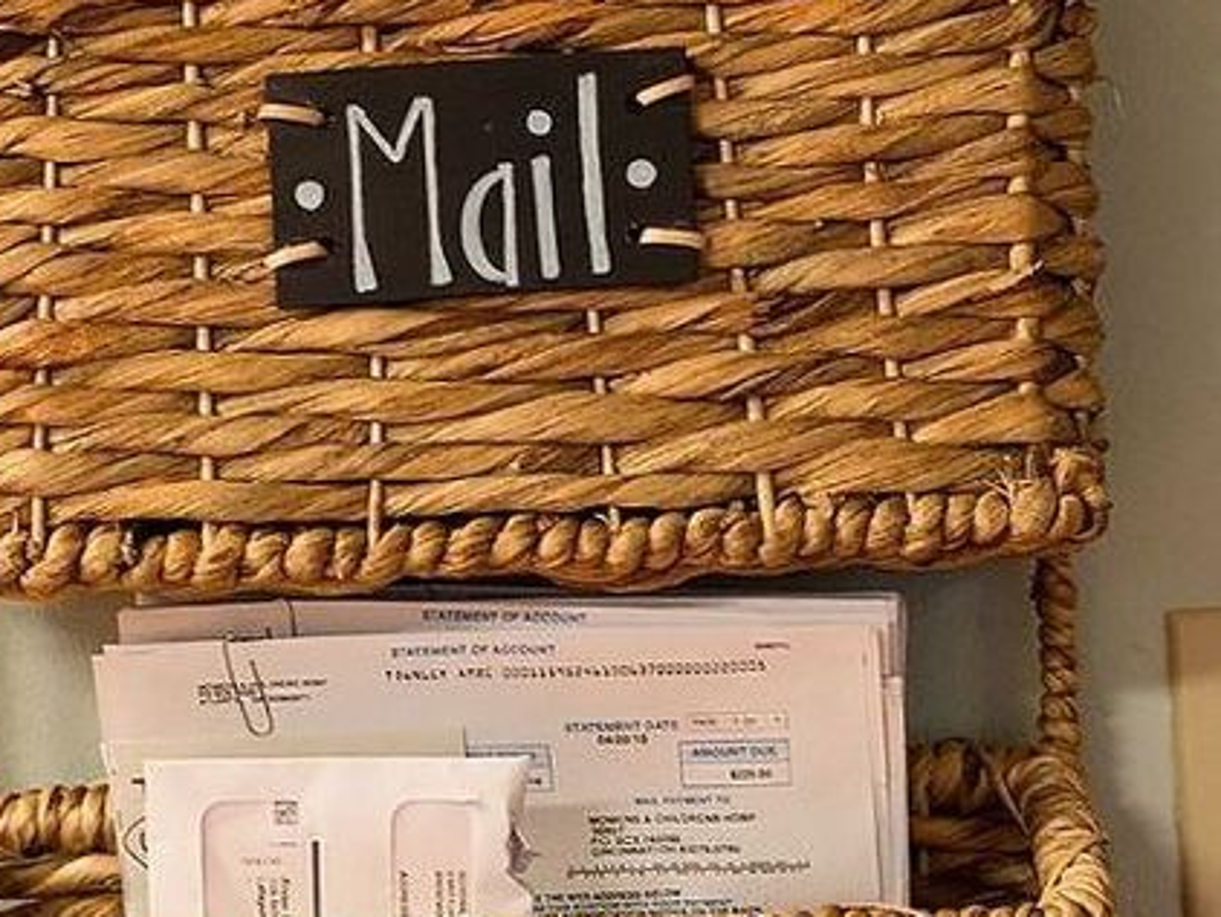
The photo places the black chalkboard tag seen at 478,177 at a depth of 116.8cm.
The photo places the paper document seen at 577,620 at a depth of 121.6cm.
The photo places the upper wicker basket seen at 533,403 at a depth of 116.7cm.
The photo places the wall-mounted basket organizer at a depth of 116.8cm.
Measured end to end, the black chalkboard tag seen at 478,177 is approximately 11.2cm.
